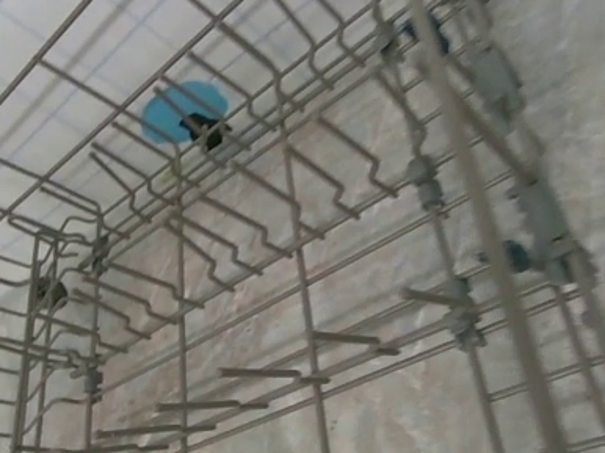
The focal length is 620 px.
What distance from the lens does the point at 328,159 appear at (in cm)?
43.7

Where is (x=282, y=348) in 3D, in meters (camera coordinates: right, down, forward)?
(-0.013, 0.080, 0.394)

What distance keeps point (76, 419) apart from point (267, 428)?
23.7 cm

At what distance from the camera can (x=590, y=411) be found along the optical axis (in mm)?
258

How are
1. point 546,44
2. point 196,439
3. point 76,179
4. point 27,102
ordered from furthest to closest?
point 76,179
point 27,102
point 196,439
point 546,44

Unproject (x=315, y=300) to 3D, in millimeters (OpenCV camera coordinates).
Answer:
(8, 47, 392)

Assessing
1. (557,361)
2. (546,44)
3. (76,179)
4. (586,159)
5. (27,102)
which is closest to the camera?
(557,361)

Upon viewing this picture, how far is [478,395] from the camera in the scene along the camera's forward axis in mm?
292

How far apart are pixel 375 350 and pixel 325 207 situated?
116 mm

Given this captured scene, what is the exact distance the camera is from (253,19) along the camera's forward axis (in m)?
0.474

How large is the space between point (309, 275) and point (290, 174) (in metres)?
0.085

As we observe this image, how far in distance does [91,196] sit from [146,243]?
0.114 m

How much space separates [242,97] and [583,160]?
0.310 meters

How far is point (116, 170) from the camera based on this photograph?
602 mm

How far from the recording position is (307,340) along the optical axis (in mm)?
368

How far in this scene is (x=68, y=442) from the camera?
0.522 meters

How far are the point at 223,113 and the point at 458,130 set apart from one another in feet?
1.370

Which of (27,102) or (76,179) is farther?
(76,179)

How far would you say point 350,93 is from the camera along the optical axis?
446 millimetres

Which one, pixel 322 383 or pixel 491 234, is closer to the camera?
pixel 491 234

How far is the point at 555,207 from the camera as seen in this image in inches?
8.59

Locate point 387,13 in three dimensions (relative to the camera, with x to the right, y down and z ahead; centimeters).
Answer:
(6.0, -14.8, 44.1)

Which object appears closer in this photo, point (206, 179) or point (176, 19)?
point (176, 19)
